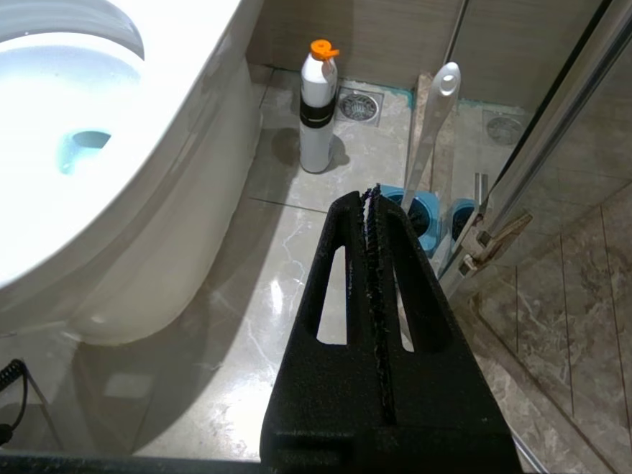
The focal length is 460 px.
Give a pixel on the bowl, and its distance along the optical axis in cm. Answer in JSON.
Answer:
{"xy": [194, 42], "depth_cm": 48.1}

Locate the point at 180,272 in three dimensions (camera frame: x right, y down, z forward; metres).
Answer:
(-0.209, 0.055, 0.714)

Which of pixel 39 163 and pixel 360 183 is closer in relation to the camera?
pixel 39 163

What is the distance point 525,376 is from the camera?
70.7 cm

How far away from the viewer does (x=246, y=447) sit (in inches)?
26.46

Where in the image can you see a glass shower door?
(574, 79)

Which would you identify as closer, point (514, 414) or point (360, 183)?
point (514, 414)

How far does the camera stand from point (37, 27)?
55.8 centimetres

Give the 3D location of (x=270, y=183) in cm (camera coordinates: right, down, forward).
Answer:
(-8.8, -10.5, 90.1)

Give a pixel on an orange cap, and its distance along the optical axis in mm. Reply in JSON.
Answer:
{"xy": [321, 49], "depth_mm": 700}

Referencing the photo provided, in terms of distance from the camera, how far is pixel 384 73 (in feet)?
3.31

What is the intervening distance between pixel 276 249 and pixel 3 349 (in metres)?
0.46

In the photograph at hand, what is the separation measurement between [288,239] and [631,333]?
593 mm

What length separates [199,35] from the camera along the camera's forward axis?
487 mm

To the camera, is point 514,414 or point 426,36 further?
point 426,36

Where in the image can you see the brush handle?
(434, 122)

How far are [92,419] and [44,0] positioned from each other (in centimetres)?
56.8

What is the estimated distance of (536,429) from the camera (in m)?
0.66

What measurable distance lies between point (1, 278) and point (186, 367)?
420mm

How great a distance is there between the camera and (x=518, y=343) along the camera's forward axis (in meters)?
0.73

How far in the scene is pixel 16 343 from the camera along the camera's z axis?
730 millimetres
